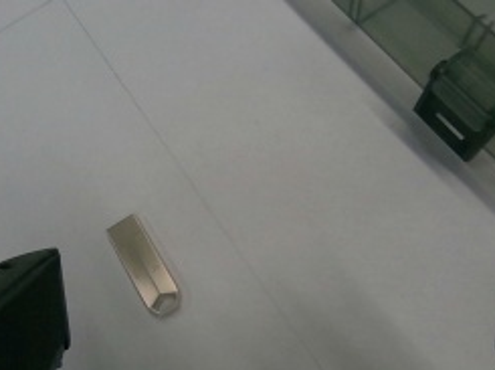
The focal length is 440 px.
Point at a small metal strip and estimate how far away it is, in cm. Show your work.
Pixel: (138, 253)
Edges: (119, 221), (171, 313)
Span in pixels = √((171 − 119)² + (313 − 221)²) = 106 px
Actual span ≈ 3.9 cm
Depth = focal length × actual span / span in pixels = 440 × 3.9 / 106 = 16.2 cm
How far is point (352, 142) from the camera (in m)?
0.162
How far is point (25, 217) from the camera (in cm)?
16.9
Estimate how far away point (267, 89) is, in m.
0.172
